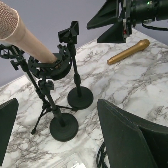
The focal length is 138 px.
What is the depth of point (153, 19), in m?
0.324
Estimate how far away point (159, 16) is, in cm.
31.4
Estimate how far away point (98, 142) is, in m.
0.469
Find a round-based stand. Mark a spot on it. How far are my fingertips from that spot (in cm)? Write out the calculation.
Where the fingertips would meet: pixel (58, 103), depth ~ 14.9 cm
Round-based stand: pixel (64, 127), depth ~ 50.3 cm
Forward = object depth - fingertip depth = 50.3 - 14.9 = 35.4 cm
Right of the fingertips ~ 0.6 cm
Down from the fingertips ~ 13.6 cm
Total distance = sqrt(forward**2 + right**2 + down**2) = sqrt(35.4**2 + 0.6**2 + 13.6**2) = 37.9 cm
